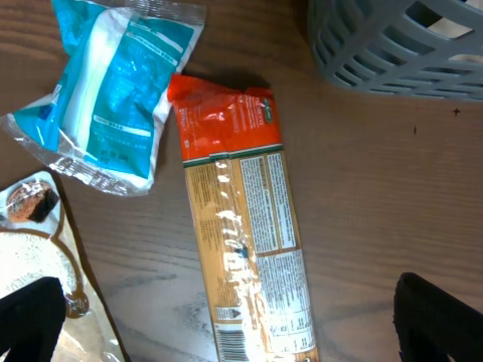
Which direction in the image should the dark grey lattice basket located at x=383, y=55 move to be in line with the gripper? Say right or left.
left
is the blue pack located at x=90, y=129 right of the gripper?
no
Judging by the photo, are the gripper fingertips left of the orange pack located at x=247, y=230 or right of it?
left
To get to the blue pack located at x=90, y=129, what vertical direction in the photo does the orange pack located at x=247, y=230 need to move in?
up
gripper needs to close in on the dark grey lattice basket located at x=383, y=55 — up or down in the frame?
up
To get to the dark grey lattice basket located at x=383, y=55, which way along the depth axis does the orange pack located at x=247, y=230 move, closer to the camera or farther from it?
closer
